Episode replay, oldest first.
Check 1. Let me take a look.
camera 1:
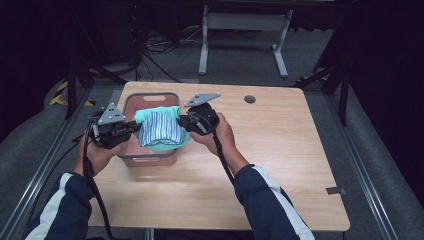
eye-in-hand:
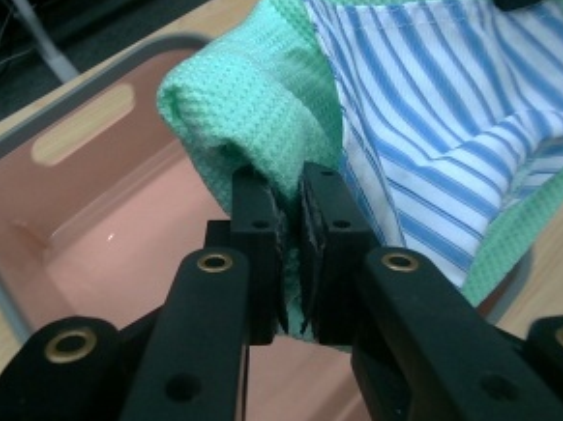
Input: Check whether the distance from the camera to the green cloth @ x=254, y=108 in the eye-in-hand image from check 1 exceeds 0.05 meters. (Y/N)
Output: Y.
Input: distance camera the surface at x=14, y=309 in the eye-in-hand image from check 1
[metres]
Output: Roughly 0.188 meters.
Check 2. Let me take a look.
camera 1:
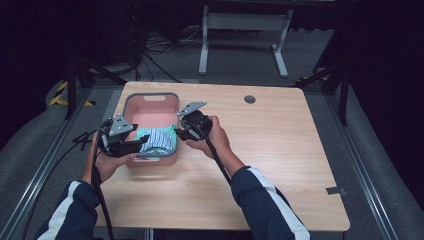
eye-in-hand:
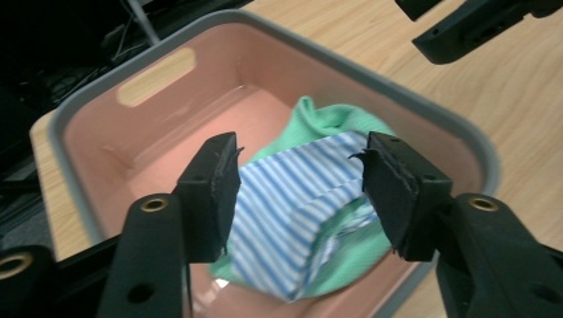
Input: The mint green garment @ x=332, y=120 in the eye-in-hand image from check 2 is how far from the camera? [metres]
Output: Roughly 0.230 meters.
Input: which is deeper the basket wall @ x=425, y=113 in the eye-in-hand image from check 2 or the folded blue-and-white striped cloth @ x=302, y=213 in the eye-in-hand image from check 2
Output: The folded blue-and-white striped cloth.
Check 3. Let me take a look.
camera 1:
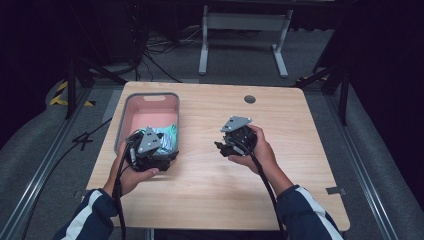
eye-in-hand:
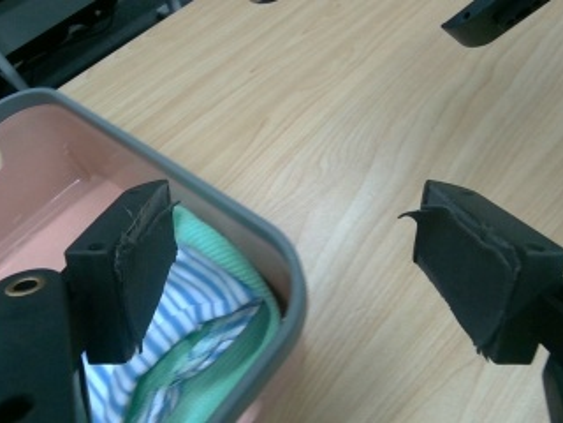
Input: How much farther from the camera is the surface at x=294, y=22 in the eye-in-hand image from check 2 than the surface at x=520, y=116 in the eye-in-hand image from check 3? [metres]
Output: 0.108 meters.
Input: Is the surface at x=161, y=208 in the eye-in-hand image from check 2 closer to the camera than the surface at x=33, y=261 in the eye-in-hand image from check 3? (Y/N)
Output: Y.
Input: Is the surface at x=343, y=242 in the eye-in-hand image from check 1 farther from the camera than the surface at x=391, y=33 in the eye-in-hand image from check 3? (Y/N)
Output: N.
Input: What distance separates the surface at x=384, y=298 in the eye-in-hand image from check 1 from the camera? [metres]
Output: Roughly 0.066 meters.
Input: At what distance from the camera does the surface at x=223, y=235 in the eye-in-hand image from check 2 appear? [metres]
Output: Roughly 0.085 meters.
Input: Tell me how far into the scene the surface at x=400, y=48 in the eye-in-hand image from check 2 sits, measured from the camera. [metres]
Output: Roughly 0.335 meters.
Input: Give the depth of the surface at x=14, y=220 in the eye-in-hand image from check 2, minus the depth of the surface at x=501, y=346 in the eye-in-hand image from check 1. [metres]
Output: 1.110 meters.
